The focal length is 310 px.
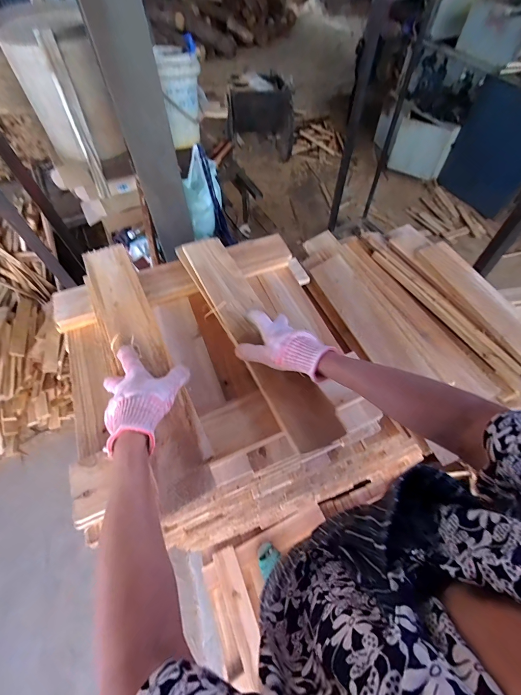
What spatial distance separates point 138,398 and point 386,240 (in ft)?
2.470

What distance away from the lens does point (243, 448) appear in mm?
482

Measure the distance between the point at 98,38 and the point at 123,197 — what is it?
0.760m

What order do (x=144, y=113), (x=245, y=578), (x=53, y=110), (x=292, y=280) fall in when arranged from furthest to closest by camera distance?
(x=245, y=578) → (x=53, y=110) → (x=144, y=113) → (x=292, y=280)

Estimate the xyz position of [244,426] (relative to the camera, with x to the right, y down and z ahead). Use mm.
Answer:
(-26, 126, 498)

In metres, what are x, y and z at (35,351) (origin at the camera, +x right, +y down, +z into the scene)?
(-1.249, 0.021, 1.728)

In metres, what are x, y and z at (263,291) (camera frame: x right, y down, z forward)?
(0.006, -0.125, 0.687)

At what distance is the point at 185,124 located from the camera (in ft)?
3.419

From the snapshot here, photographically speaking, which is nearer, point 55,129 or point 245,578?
point 55,129

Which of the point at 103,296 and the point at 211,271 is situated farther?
the point at 211,271

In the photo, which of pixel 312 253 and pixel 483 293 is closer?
pixel 483 293

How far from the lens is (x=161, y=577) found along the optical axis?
11.91 inches

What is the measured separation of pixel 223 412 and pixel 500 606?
14.84 inches

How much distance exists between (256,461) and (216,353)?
212mm

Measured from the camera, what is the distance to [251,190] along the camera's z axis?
201.2 cm

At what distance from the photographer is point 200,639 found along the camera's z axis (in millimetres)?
1449

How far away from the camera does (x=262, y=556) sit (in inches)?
44.46

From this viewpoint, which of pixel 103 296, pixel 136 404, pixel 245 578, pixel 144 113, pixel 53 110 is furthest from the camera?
pixel 245 578

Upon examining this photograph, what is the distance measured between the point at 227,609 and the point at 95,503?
934 mm

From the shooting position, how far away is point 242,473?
48.6 centimetres

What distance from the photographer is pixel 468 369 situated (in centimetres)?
64.4

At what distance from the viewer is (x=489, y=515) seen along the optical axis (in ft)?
0.764

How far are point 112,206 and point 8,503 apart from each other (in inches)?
70.75
